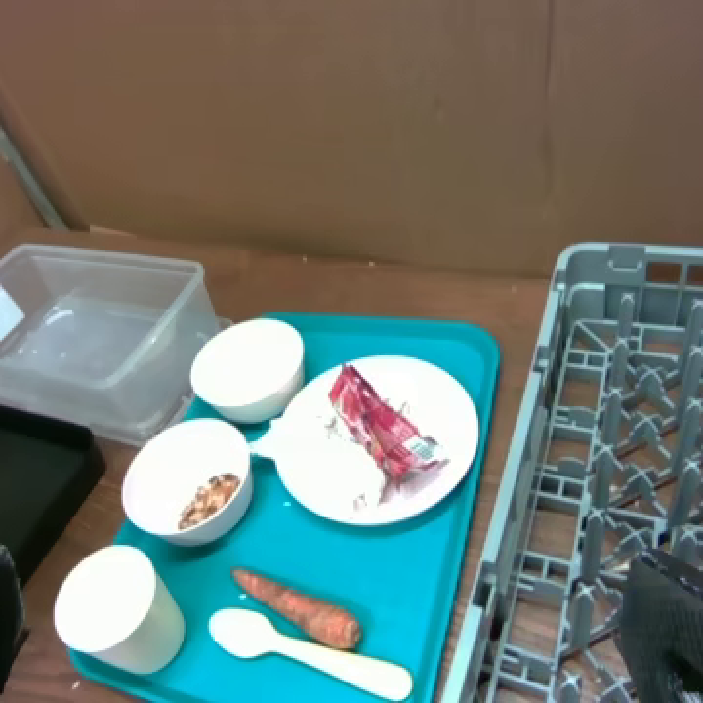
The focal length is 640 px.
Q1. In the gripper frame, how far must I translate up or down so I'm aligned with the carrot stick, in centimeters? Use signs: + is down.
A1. 30

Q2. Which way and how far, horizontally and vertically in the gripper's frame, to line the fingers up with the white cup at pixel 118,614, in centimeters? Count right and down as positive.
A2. (-14, 29)

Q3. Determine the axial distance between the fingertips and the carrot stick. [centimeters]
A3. 26

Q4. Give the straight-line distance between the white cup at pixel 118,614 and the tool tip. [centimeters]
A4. 41

